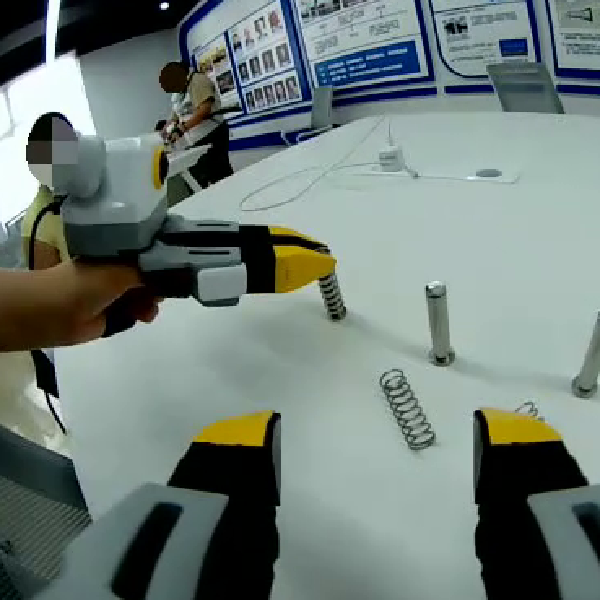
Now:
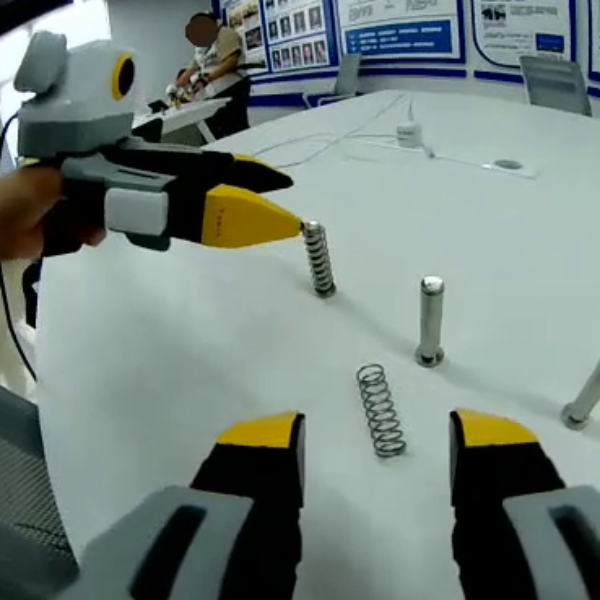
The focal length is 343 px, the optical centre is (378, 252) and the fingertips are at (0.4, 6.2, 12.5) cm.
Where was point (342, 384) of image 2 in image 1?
[368, 392]
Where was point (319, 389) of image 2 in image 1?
[347, 400]
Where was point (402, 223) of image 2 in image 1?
[398, 242]
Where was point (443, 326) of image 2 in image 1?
[450, 326]
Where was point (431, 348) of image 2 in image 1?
[443, 349]
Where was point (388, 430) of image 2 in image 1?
[417, 425]
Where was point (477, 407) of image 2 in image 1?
[498, 403]
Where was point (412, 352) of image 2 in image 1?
[425, 354]
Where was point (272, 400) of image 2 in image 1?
[303, 416]
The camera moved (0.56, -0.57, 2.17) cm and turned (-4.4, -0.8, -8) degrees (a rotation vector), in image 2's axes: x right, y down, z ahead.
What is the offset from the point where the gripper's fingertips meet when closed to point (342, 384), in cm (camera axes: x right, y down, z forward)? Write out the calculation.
Same point in image 1: (368, 392)
Lens distortion: small
Corrected for the turn = (368, 392) rotated by (4.4, 0.8, 8) degrees = (356, 360)
Disparity in y = 360 − 384 = -24 px
Pixels from centre = 360 − 252 = 108 px
Depth = (focal length × move down − pixels from centre × move ahead) ÷ disparity = (343 × (-0.57) − 108 × 2.17) ÷ (-24) = (-195.51 − 234.36) ÷ (-24) = -429.87 ÷ (-24) = 17.9 cm
Right of the camera ≈ -2.0 cm
Down from the camera ≈ 7.3 cm
Offset = (right, down, depth) − fingertips = (-2.0, 7.3, 17.9) − (0.4, 6.2, 12.5) = (-2.4, 1.1, 5.4) cm
Between the fingers? no
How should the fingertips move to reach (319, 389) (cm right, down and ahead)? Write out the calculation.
Same point in image 1: (347, 400)
Lens distortion: small
Corrected for the turn = (347, 400) rotated by (4.4, 0.8, 8) degrees = (335, 364)
Disparity in y = 364 − 389 = -25 px
Pixels from centre = 364 − 252 = 112 px
Depth = (focal length × move down − pixels from centre × move ahead) ÷ disparity = (343 × (-0.57) − 112 × 2.17) ÷ (-25) = (-195.51 − 243.04) ÷ (-25) = -438.55 ÷ (-25) = 17.5 cm
Right of the camera ≈ -3.3 cm
Down from the camera ≈ 7.5 cm
Offset = (right, down, depth) − fingertips = (-3.3, 7.5, 17.5) − (0.4, 6.2, 12.5) = (-3.7, 1.3, 5.0) cm
Between the fingers? no
